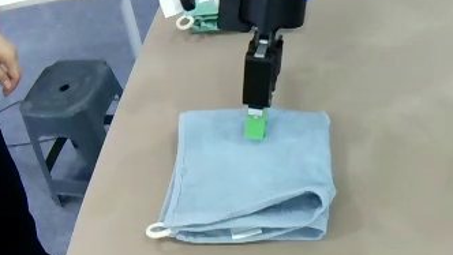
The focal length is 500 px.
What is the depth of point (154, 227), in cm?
50.5
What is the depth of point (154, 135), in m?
0.60
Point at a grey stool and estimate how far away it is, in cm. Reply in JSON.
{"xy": [64, 107], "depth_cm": 133.1}
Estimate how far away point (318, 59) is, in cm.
68.3
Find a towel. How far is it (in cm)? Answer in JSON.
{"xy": [240, 190], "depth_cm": 52.7}
